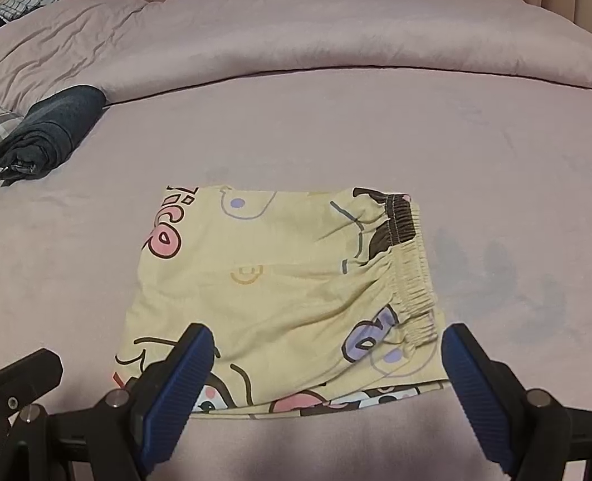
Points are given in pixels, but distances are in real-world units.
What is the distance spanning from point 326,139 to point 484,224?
0.217 m

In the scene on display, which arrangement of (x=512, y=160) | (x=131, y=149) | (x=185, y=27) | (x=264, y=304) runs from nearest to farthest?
(x=264, y=304) → (x=512, y=160) → (x=131, y=149) → (x=185, y=27)

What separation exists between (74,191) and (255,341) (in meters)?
0.394

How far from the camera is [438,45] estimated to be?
49.2 centimetres

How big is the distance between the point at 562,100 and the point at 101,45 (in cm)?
120.5

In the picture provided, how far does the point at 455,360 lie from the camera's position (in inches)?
3.96

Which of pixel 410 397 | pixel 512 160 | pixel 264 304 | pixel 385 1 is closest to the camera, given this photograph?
pixel 410 397

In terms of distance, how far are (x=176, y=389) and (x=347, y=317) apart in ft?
0.478

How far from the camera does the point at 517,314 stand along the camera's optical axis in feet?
0.709

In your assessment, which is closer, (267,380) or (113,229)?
(267,380)

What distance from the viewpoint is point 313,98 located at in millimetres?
491

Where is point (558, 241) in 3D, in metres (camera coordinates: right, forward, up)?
(0.243, 0.250, -0.001)

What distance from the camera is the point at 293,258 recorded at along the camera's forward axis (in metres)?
0.277

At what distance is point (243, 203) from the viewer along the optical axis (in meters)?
0.313

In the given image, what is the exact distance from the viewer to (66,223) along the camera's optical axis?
38.3 centimetres

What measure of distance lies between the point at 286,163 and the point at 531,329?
30.3cm

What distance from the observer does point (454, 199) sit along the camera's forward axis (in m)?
0.307

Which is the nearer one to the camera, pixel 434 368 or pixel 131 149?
pixel 434 368

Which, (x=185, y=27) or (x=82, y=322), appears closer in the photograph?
(x=82, y=322)

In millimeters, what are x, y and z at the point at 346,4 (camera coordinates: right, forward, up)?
(105, 665, 561)

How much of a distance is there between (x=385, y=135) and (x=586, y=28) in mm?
1316

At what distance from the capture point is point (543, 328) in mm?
203

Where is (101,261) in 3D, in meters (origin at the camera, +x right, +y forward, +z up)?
(-0.210, 0.325, -0.022)
